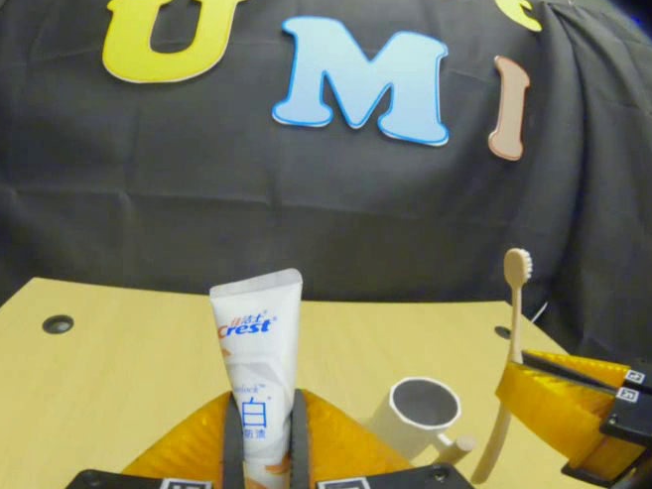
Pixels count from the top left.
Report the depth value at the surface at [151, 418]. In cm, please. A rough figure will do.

27 centimeters

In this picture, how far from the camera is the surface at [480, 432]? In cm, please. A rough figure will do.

34 centimeters

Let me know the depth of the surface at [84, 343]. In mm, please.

345 millimeters

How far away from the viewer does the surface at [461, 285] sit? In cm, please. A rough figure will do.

87 centimeters

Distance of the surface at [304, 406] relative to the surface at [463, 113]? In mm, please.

844 millimeters

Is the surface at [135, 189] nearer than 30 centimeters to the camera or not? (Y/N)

N

